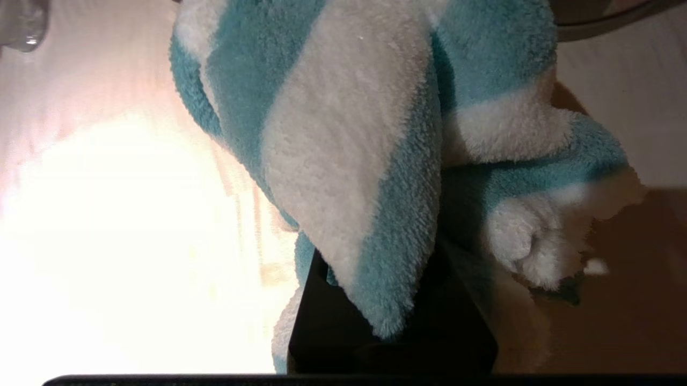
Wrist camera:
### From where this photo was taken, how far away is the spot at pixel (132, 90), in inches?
13.6 in.

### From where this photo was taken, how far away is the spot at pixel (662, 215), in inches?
7.3 in.

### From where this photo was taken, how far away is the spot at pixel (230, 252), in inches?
11.2 in.

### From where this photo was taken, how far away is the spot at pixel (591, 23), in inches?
7.7 in.

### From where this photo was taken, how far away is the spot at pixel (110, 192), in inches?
13.4 in.

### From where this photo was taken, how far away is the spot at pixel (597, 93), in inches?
8.0 in.

